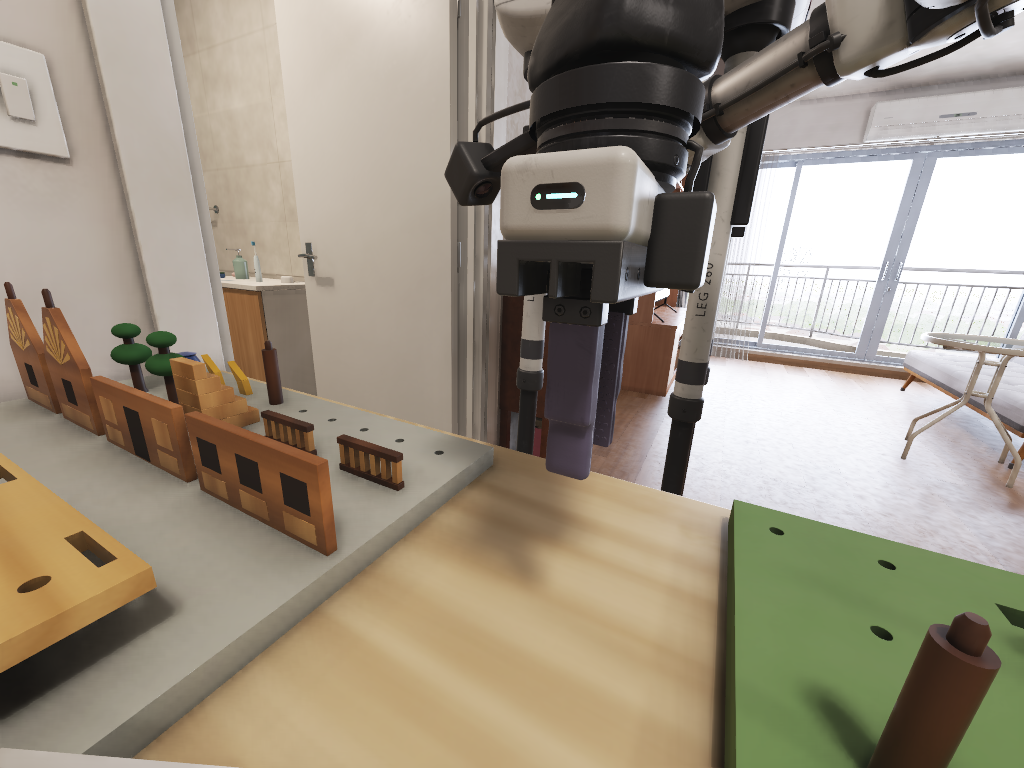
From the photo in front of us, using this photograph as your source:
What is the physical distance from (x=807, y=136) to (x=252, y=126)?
4985mm

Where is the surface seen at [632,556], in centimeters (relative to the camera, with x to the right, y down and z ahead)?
(9.0, 12.8, 29.8)

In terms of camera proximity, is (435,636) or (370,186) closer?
(435,636)

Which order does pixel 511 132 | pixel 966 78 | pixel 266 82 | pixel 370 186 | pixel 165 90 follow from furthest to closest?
pixel 966 78, pixel 266 82, pixel 370 186, pixel 511 132, pixel 165 90

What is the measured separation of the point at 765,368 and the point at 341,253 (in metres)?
4.51

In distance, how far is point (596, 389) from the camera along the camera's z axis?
0.18 m

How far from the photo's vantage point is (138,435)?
355mm

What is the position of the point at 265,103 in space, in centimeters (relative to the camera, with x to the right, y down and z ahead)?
(-130.3, -148.2, 211.6)

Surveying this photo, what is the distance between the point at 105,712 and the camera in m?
0.17

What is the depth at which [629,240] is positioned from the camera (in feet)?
0.45

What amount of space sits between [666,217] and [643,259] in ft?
0.06

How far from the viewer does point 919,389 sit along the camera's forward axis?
3883mm

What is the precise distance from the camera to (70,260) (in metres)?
0.55

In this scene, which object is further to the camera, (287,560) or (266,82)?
(266,82)

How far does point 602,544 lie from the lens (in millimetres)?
309

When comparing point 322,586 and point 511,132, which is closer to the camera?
point 322,586

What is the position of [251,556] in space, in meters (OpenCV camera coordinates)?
(-0.166, 0.110, 0.255)

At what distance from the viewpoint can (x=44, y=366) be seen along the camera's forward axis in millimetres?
439

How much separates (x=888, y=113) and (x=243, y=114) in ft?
17.21

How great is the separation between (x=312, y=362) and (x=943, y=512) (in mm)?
3227

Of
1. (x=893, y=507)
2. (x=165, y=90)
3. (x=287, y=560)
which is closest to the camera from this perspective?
(x=287, y=560)

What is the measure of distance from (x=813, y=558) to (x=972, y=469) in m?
3.18

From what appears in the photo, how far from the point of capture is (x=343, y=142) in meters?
1.59
